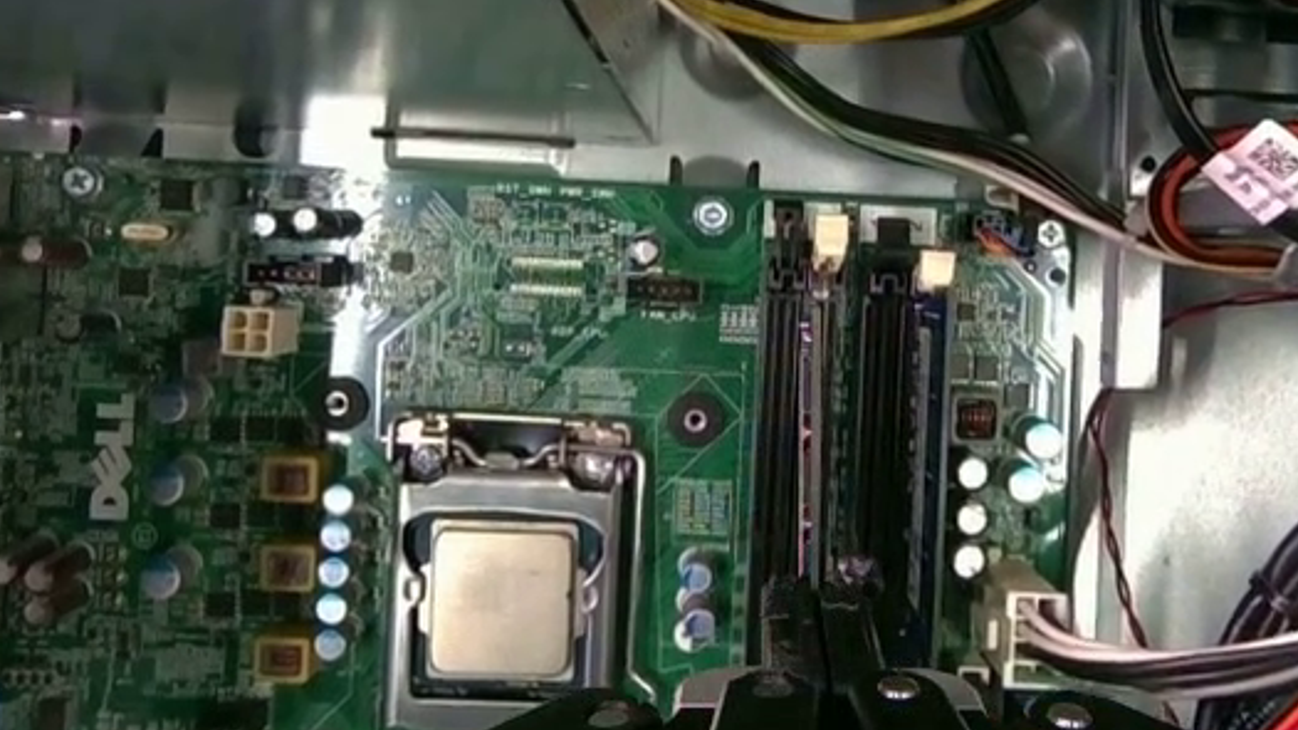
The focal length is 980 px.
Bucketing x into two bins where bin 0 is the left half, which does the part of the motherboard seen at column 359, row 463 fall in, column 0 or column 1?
column 0
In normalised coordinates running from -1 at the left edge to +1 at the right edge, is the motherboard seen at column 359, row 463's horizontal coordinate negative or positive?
negative
